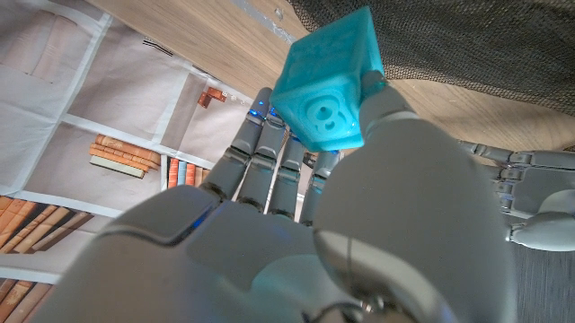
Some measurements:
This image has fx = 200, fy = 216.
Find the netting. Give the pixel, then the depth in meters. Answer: column 485, row 45, 0.221 metres
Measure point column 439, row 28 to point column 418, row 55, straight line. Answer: Straight line: 0.038 metres.
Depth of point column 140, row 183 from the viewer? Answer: Roughly 0.455 metres from the viewpoint.
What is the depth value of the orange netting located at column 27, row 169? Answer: I don't see the orange netting anywhere in the frame.
